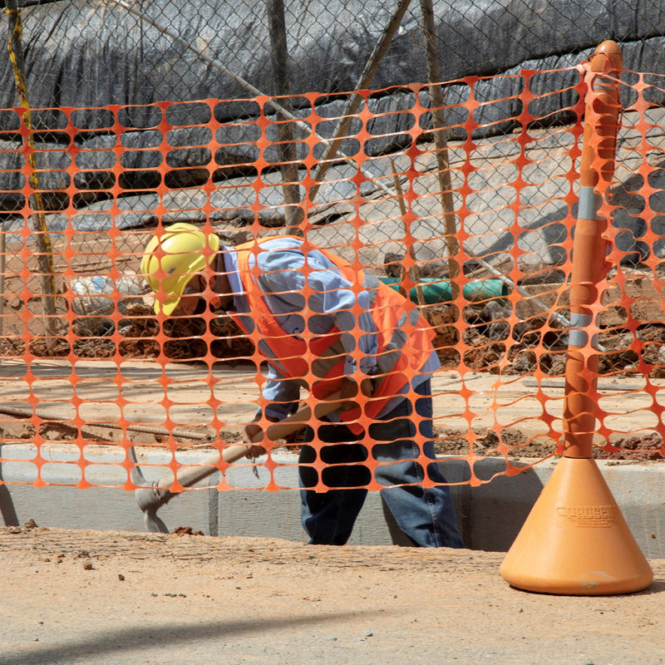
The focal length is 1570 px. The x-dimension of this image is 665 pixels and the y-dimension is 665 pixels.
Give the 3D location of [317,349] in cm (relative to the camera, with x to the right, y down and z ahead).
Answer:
(-7, 8, 726)

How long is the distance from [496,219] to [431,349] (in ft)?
31.7

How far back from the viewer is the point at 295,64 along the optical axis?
2008 cm

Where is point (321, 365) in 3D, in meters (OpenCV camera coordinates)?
(-0.05, 0.15, 7.26)

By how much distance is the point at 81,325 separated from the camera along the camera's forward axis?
677 inches

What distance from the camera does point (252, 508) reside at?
8430 millimetres

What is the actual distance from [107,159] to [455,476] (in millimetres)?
14357

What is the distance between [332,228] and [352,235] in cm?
68

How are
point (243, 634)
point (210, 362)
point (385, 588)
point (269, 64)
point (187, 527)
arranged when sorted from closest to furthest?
point (243, 634), point (385, 588), point (210, 362), point (187, 527), point (269, 64)

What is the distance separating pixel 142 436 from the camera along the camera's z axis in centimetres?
970

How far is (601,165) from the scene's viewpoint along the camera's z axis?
17.2 ft

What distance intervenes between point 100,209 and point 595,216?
1654 centimetres

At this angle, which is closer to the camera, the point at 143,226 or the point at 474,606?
the point at 474,606

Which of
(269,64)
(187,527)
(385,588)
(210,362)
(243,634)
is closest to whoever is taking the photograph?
(243,634)

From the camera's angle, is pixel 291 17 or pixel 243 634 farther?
pixel 291 17

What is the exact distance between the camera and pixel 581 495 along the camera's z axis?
5207 millimetres

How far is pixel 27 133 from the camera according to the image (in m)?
7.42

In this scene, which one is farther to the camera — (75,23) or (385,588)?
(75,23)

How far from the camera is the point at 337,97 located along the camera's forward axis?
19.9 m

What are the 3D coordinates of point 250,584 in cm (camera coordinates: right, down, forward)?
(-29, 91, 565)

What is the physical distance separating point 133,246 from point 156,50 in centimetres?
393

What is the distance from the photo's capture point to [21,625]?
184 inches

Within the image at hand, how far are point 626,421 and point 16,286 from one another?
37.0 feet
